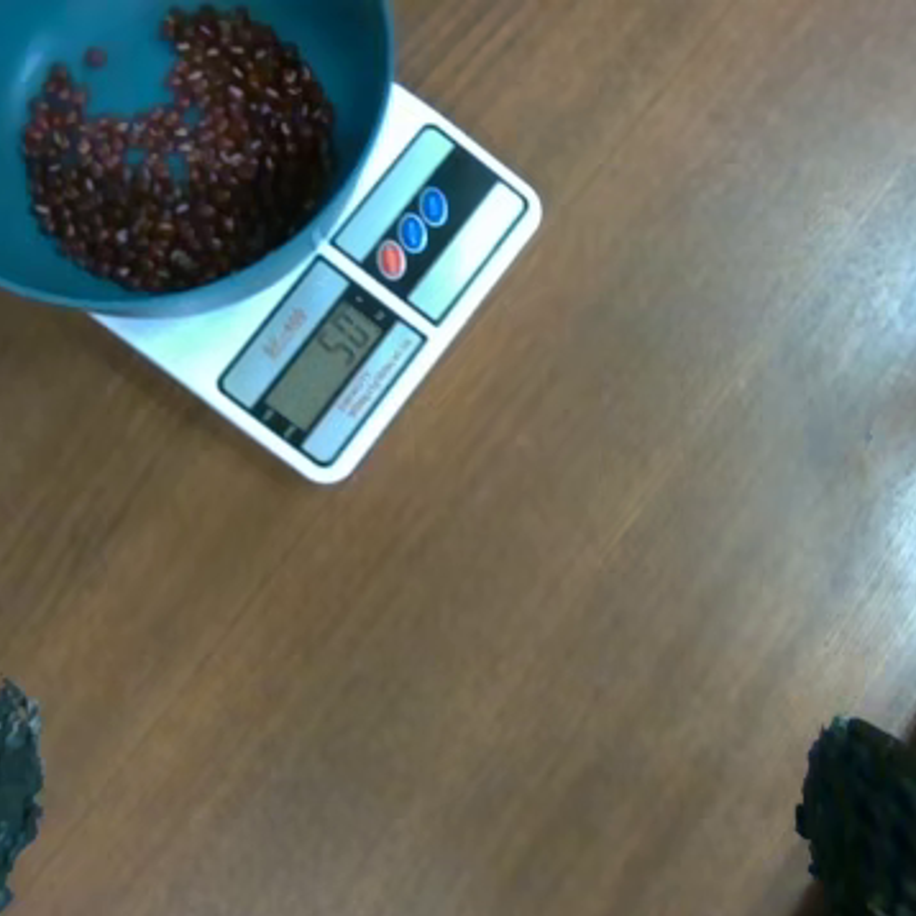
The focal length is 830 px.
* **lateral move to align with the scale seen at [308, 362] (cm; use signs: + is right):** -5
* **jaw tips to the scale forward along the approach axis (cm):** 24
